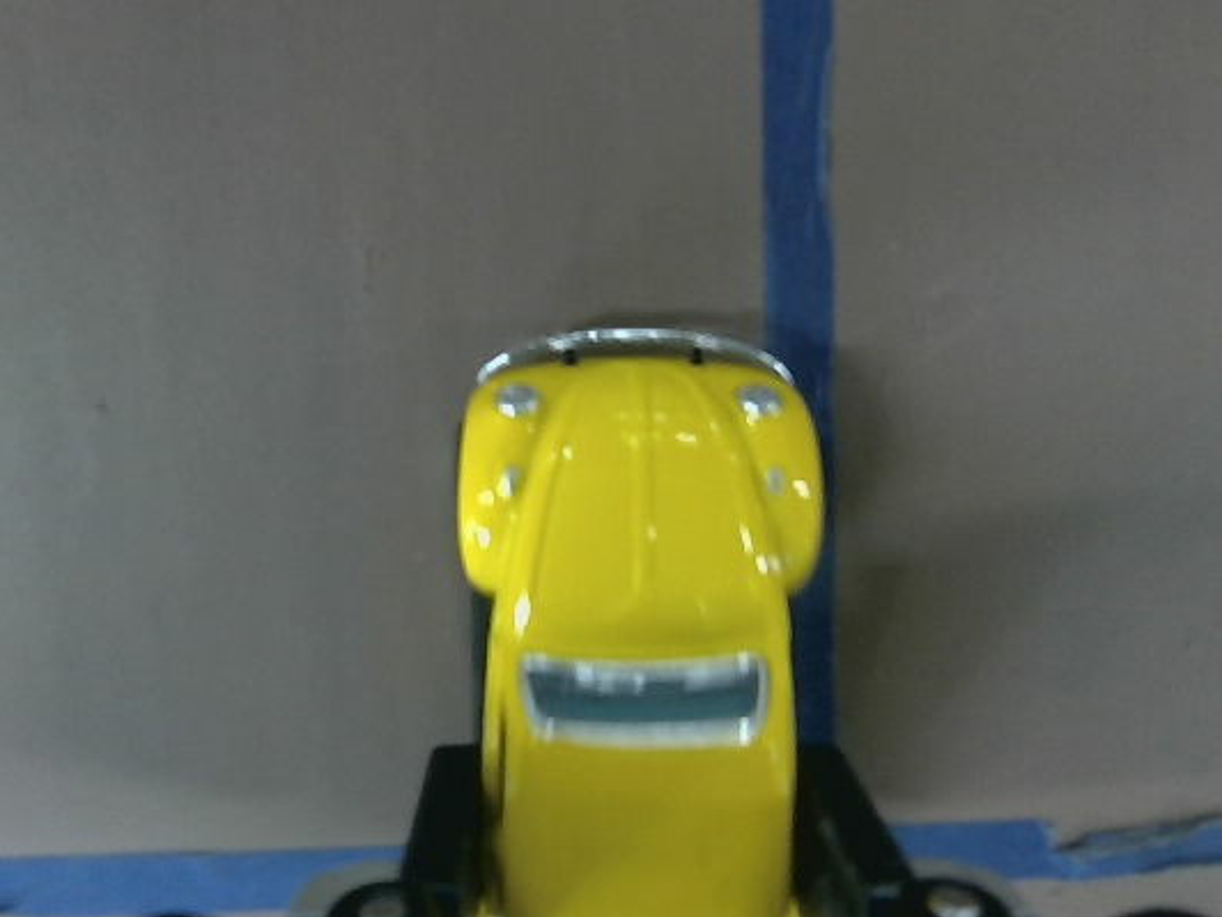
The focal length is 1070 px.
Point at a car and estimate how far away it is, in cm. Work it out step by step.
Pixel: (642, 463)
Edges: (485, 651), (789, 651)
Apparent size = 789 - 485 = 304 px
Actual size ≈ 3.7 cm
Distance from the camera = focal length × actual size / apparent size = 1070 × 3.7 / 304 = 13.0 cm
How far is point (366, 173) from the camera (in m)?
0.151
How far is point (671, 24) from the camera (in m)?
0.148
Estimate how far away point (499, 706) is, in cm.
12.9
